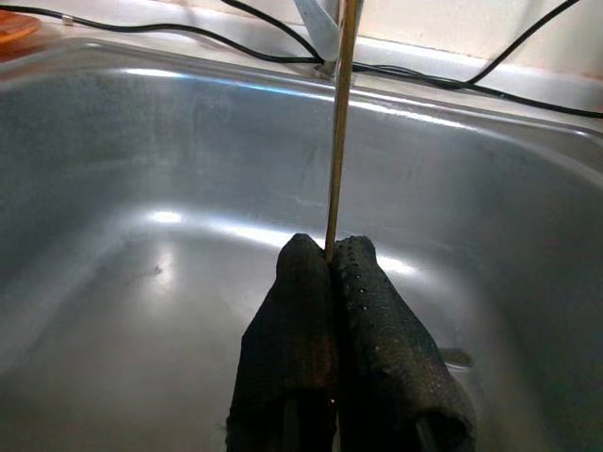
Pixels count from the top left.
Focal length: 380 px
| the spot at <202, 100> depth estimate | 355 millimetres |
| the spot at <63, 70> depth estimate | 307 millimetres |
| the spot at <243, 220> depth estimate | 419 millimetres |
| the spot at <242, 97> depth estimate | 352 millimetres |
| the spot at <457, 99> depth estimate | 392 millimetres |
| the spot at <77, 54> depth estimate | 337 millimetres |
